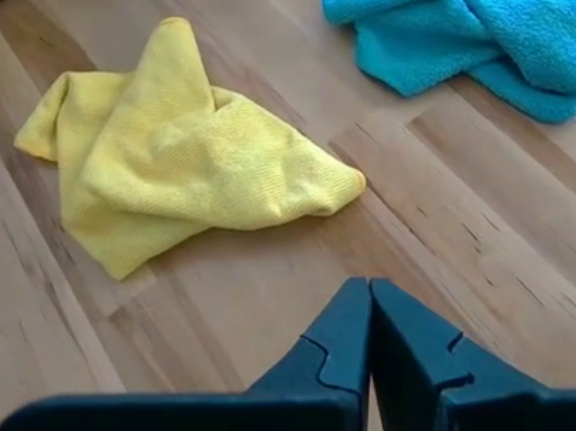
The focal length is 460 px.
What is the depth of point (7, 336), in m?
0.26
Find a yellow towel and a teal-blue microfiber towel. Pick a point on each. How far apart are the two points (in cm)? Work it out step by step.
Yellow towel: pixel (182, 162), depth ≈ 26.1 cm
Teal-blue microfiber towel: pixel (508, 23), depth ≈ 28.7 cm
Offset in the image plane ≈ 21.6 cm
Depth offset = 28.7 - 26.1 = 2.6 cm
Total distance = sqrt(offset in the image plane^2 + depth offset^2) = sqrt(21.6^2 + 2.6^2) = 21.8 cm
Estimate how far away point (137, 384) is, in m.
0.25
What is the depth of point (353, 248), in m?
0.27
